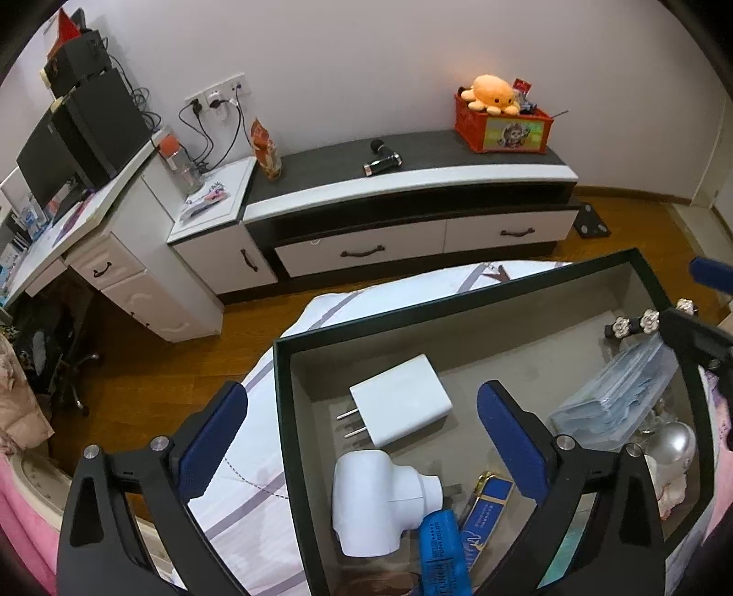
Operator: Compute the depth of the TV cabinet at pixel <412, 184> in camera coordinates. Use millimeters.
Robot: 764 mm
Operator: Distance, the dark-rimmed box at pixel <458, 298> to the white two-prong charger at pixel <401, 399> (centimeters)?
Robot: 6.5 cm
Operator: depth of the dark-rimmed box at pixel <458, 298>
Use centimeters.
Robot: 15.0 cm
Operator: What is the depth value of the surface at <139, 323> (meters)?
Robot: 1.196 m
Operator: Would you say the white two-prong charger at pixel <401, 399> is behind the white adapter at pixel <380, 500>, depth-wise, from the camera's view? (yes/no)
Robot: Yes
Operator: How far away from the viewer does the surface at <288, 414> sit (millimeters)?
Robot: 132 mm
